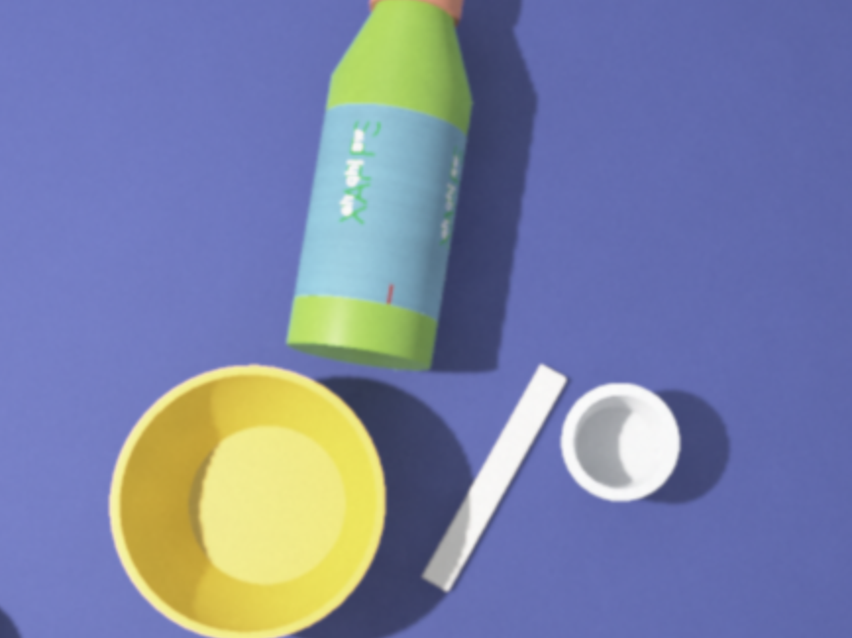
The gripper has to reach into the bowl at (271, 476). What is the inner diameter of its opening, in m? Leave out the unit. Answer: 0.079
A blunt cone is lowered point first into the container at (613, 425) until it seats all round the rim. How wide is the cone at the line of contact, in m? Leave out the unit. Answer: 0.031
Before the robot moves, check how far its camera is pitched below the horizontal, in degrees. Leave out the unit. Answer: 80
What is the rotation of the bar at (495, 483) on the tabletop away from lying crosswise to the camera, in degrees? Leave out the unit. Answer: 60
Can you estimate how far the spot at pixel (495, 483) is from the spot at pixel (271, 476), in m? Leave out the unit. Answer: 0.074
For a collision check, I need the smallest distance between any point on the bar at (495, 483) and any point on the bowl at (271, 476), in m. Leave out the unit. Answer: 0.026
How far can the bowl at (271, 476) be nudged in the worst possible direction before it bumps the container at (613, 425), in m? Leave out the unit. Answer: 0.059
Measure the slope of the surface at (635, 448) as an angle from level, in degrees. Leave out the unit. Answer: 0
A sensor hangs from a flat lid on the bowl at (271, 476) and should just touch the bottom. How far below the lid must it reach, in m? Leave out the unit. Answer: 0.034
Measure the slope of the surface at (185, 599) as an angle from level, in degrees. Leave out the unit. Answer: 72
